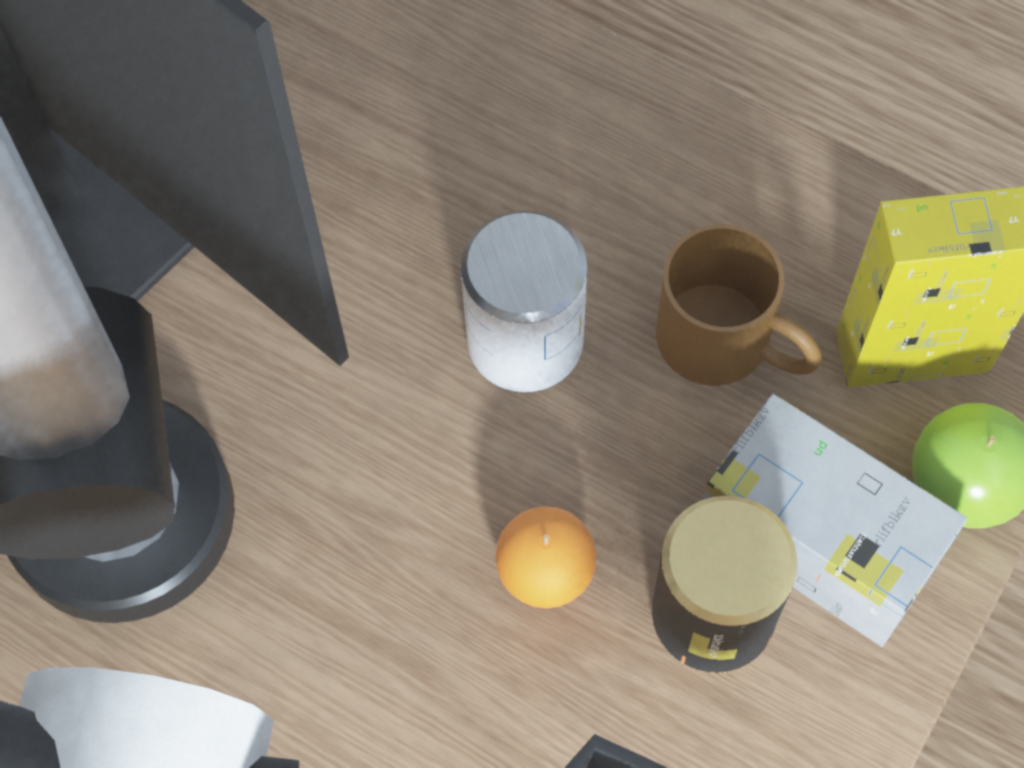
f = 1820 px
Tell me how far it is between the can at 722,583 and the box at 935,288.
Answer:
0.209 m.
Find which of the box at 935,288 and point 81,292 lies farther from the camera.
Answer:
The box at 935,288.
For this image, is the camera closer to the mug at 726,295 or not, when compared with the can at 722,583? Answer yes or no.
Answer:
No.
Is the gap between the camera and point 298,319 smaller than 0.5 m? Answer yes or no.
Answer:
No.
what is distance of point 315,283 to the camera
Answer:
0.970 m.
Guess how far point 991,341 is from the lens.
Answer:
1.106 m.
